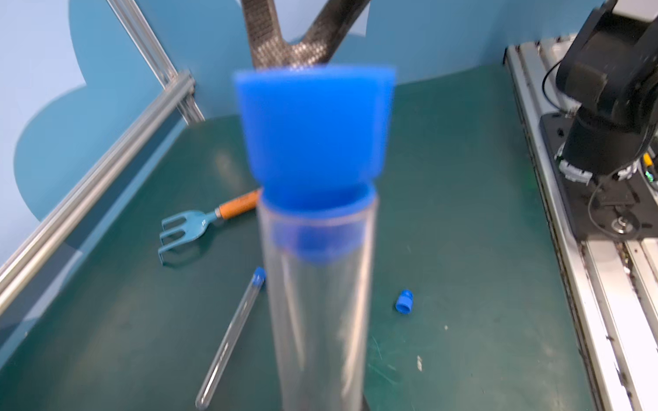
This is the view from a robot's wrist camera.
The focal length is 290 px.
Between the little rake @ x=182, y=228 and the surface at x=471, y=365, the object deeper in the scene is the little rake @ x=182, y=228.
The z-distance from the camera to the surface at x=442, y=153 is 0.43 meters.
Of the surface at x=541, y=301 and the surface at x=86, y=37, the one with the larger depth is the surface at x=86, y=37.
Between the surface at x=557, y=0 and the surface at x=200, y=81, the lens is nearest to the surface at x=557, y=0.
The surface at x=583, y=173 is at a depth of 0.33 meters.
